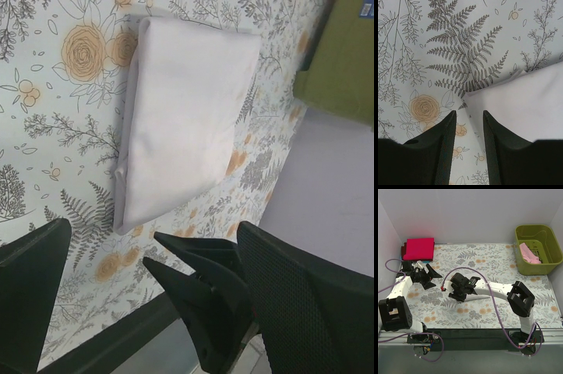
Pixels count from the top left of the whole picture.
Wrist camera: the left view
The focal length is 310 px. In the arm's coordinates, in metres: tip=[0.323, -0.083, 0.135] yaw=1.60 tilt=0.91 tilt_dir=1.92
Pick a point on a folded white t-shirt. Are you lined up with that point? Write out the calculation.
Folded white t-shirt: pixel (183, 117)
Where the gripper would land if lowered straight down: (17, 150)
Offset right in the picture: about 0.173 m
Offset up in the picture: about -0.026 m (as if seen from straight overhead; perspective puts the point's pixel above the landing spot)
Picture right, in the arm's axes = (cos(yaw), sin(yaw)) = (cos(1.60), sin(1.60)) = (-0.029, 1.000)
Picture up, in the arm's axes = (-sin(yaw), cos(yaw)) = (-1.000, -0.029)
Move = offset right * picture right + offset up * picture up = 0.173 * (-0.029, 1.000) + (-0.026) * (-1.000, -0.029) = (0.021, 0.174) m
Target = tip + move = (0.323, -0.083) + (0.021, 0.174) = (0.344, 0.091) m
Distance to move = sqrt(0.021^2 + 0.174^2) = 0.175 m
Lined up (within 0.02 m)? 0.175 >= 0.02, so no
